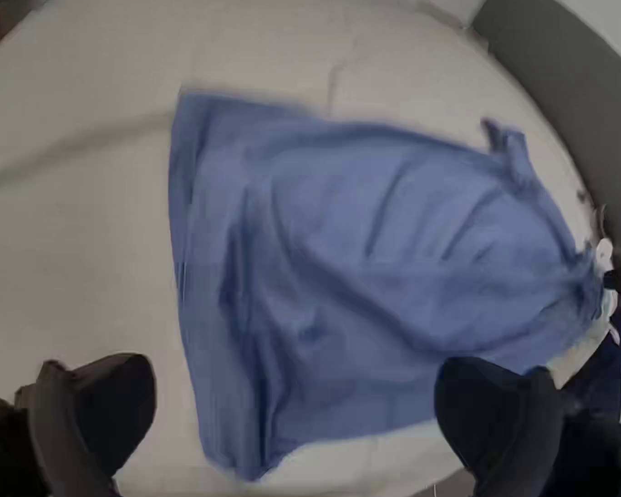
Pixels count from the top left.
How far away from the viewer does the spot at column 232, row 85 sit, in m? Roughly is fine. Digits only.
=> 0.25
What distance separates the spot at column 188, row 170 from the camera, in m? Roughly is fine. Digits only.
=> 0.20
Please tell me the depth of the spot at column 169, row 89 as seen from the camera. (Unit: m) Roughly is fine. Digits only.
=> 0.23
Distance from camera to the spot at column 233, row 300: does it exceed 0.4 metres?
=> no
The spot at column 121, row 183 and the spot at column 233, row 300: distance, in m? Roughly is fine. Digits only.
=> 0.14
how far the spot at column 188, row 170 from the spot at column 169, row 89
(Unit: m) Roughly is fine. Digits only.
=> 0.13
